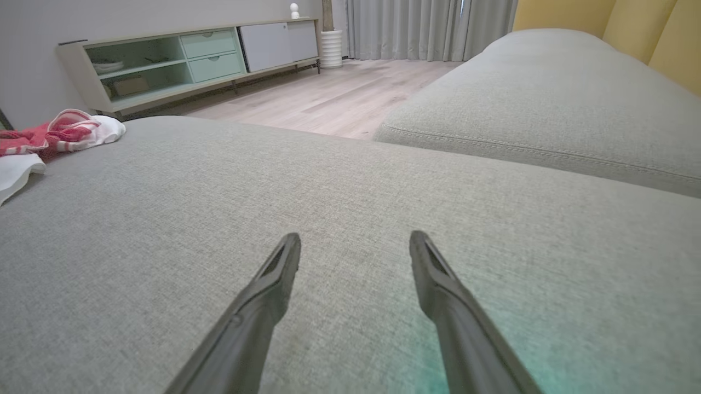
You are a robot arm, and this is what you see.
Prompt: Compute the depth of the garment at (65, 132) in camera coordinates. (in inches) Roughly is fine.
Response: The garment at (65, 132) sits about 12 in away.

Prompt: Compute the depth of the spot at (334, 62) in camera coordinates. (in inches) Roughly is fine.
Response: The spot at (334, 62) sits about 120 in away.

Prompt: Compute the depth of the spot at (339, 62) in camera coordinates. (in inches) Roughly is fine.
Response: The spot at (339, 62) sits about 121 in away.

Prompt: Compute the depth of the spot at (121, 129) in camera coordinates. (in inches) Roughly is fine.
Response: The spot at (121, 129) sits about 14 in away.

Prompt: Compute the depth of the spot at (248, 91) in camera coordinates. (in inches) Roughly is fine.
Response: The spot at (248, 91) sits about 93 in away.

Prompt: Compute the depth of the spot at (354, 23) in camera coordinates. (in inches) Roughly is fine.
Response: The spot at (354, 23) sits about 134 in away.

